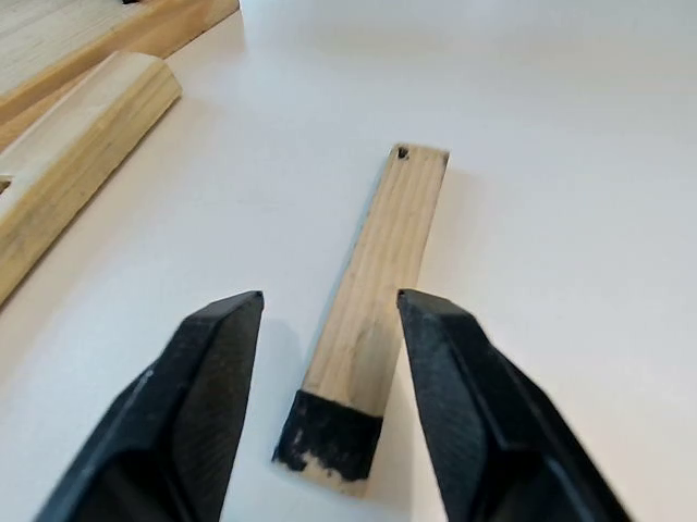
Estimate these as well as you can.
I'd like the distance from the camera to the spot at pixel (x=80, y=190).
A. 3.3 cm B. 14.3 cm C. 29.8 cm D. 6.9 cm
B
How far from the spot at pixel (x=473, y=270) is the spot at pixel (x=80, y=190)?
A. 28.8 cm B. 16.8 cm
B
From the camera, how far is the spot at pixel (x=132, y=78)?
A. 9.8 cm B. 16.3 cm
B
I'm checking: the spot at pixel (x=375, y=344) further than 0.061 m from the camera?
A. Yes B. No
A
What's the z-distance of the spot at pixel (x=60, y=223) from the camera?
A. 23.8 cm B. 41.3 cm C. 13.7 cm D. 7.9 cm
C
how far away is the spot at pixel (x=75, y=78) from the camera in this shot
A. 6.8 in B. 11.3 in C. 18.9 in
A
